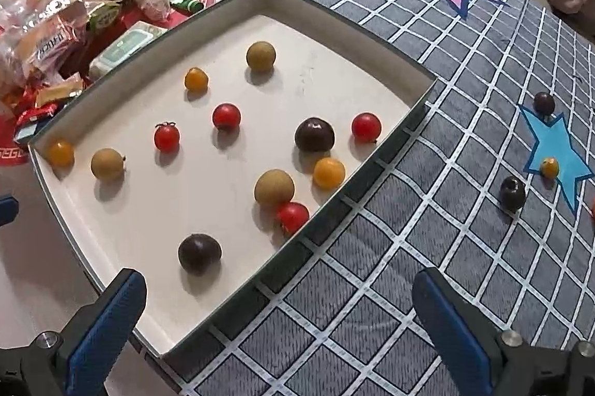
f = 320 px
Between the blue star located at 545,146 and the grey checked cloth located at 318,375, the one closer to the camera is the grey checked cloth.
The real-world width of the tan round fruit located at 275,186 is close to 2.7 centimetres.
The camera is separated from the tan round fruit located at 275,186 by 20.6 centimetres.
